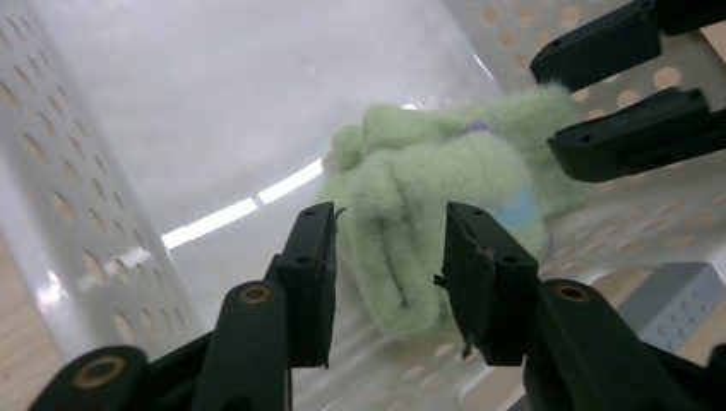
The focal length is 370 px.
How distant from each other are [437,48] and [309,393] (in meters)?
0.183

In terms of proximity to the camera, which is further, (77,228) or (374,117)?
(374,117)

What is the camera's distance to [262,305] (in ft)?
0.210

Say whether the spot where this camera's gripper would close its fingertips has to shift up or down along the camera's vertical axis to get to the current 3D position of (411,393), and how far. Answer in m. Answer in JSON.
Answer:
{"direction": "down", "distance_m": 0.059}

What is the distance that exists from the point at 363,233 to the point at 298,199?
0.171 ft

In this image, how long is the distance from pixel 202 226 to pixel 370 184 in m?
0.079

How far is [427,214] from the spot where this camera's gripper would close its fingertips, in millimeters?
16

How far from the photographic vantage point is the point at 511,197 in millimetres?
129

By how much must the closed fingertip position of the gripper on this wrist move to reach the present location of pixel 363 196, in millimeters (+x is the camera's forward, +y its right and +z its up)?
(6, -9, 11)

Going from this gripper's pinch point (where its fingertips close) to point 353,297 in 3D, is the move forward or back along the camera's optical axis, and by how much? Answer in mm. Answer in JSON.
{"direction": "forward", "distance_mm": 49}

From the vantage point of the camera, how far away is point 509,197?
5.06 inches

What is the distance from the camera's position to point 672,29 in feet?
0.452

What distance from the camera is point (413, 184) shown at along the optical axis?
0.398ft

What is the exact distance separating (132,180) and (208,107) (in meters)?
0.045

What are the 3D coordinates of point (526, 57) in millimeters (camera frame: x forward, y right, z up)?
(193, 85, 78)

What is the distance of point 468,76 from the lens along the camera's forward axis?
207 mm

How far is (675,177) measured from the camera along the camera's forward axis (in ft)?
0.516

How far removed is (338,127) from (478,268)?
0.125 meters

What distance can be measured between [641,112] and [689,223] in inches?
2.07

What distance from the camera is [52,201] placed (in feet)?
0.274

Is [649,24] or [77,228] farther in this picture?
[649,24]

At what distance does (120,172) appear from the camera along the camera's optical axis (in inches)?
5.91

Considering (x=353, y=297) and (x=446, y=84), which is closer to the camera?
(x=353, y=297)

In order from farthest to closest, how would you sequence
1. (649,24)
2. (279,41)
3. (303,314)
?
1. (279,41)
2. (649,24)
3. (303,314)

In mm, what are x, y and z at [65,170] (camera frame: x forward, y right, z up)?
(100, -81, 10)

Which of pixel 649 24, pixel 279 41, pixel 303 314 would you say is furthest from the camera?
pixel 279 41

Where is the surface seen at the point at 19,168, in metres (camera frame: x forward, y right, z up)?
(0.078, -0.072, 0.008)
